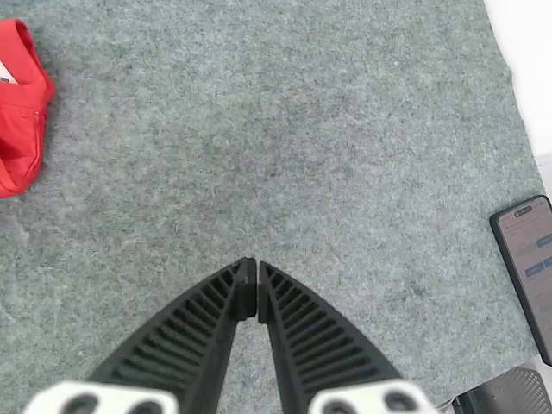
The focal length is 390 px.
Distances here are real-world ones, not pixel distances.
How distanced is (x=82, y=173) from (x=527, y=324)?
43.4 centimetres

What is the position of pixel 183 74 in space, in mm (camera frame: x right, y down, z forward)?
(-84, -110, 323)

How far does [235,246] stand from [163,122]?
0.378ft

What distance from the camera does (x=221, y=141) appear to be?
324 mm

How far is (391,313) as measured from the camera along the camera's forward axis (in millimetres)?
350

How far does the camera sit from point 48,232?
274 mm

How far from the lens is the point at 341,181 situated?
13.97 inches

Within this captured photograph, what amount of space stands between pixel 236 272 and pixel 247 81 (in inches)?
9.72

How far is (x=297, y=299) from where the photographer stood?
112 millimetres

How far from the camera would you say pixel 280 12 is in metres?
0.36

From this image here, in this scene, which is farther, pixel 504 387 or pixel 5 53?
pixel 504 387

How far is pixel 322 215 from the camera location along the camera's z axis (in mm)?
344

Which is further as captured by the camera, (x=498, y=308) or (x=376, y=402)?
(x=498, y=308)

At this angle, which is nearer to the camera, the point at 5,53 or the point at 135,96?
the point at 5,53

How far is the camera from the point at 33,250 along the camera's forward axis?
10.60 inches

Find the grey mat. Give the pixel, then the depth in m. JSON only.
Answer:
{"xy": [345, 130], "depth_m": 0.364}

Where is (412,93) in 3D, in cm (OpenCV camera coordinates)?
(13.0, -11.5, 39.5)

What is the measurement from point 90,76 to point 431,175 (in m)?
0.32
